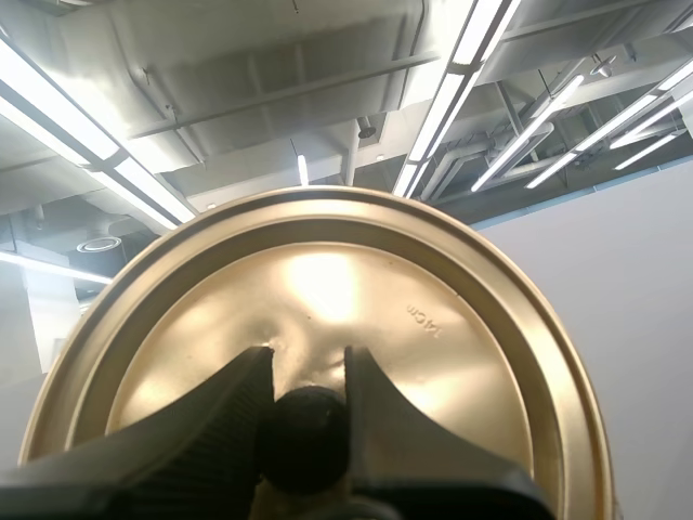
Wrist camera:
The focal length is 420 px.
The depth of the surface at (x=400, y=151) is 185.5in.
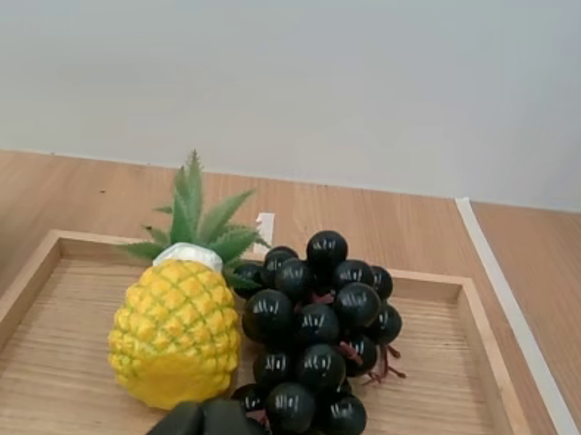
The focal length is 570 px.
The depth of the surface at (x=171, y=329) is 9.0in.
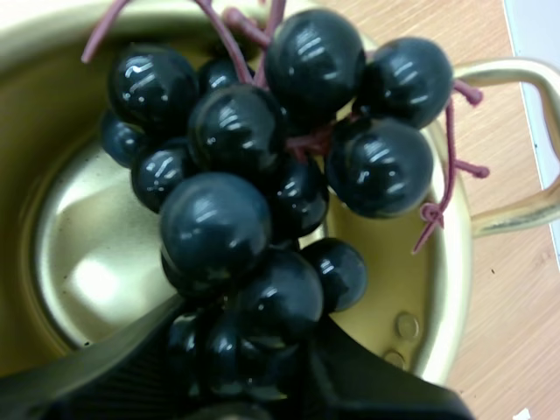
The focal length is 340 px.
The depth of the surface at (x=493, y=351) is 8.8in.
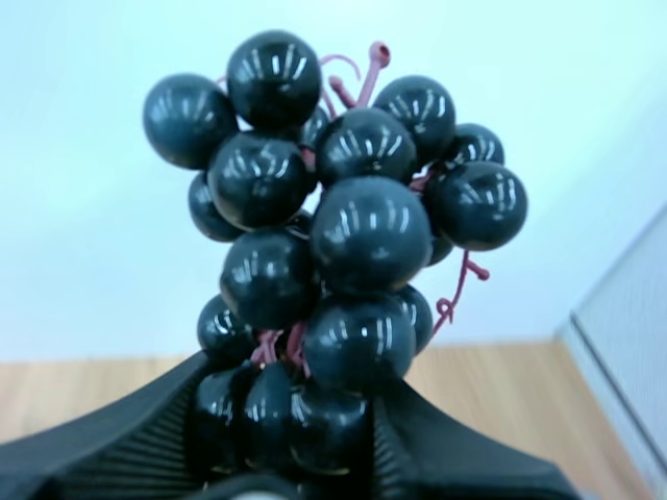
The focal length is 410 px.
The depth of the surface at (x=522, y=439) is 18.0in.
